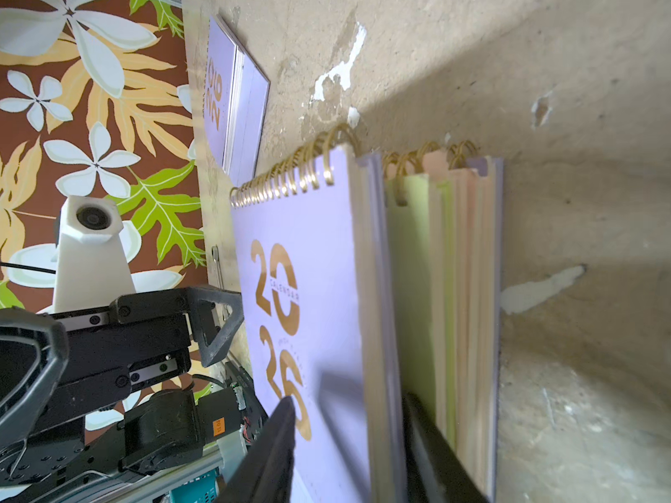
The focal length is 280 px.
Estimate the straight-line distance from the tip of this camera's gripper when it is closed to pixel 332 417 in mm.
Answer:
7

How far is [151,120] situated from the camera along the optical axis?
0.654 metres

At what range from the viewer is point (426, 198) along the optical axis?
0.076m

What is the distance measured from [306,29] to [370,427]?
253 millimetres

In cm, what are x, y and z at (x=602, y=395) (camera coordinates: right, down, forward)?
(9.0, 4.5, 9.1)

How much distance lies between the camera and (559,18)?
91 millimetres

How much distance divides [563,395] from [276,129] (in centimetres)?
28.5

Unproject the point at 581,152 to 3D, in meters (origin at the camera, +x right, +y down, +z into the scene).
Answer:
(0.082, -0.031, 0.090)

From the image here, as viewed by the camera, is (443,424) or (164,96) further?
(164,96)

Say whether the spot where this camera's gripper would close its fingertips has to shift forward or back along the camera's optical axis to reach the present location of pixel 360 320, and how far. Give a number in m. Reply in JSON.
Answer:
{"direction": "back", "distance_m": 0.019}

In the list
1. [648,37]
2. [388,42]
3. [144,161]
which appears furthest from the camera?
[144,161]

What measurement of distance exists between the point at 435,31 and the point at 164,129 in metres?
0.716

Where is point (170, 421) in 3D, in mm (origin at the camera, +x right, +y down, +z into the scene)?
(-226, 219, 398)

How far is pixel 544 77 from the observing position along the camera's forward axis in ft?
0.316

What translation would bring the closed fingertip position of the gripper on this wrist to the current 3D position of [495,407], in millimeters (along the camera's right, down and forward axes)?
(65, 13, 25)

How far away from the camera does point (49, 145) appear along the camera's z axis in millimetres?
564

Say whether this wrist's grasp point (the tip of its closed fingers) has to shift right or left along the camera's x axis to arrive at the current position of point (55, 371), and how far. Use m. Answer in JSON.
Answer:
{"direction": "left", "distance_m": 0.154}

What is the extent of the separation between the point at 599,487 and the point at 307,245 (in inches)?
5.03

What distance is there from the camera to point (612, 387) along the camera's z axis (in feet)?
0.291

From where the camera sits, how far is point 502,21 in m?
0.106

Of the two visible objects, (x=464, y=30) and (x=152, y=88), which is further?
(x=152, y=88)

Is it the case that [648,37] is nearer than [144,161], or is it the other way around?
[648,37]

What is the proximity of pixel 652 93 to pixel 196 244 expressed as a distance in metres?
0.770

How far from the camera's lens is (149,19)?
2.126 ft

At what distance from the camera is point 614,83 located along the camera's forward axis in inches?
3.22

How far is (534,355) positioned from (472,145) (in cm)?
8.2

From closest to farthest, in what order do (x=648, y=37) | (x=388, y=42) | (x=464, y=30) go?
(x=648, y=37) → (x=464, y=30) → (x=388, y=42)
